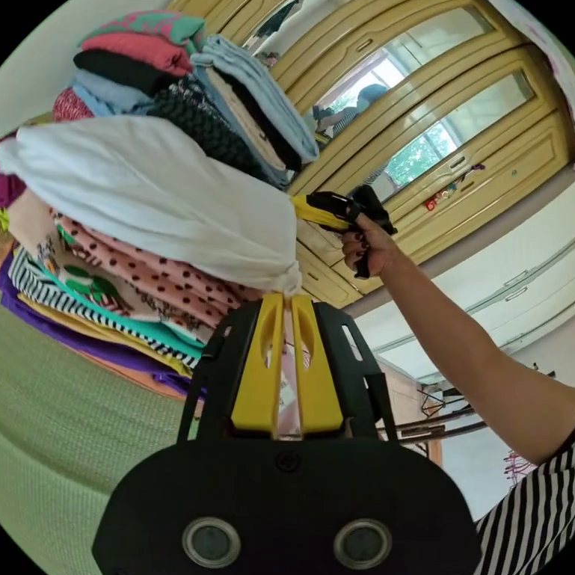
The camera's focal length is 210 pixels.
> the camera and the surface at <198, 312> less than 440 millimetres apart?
yes
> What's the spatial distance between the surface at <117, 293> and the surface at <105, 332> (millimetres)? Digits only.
117
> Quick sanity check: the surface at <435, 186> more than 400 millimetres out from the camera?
yes
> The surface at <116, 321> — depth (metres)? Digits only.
0.225
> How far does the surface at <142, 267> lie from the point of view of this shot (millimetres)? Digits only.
207
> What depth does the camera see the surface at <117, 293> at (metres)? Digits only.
0.194
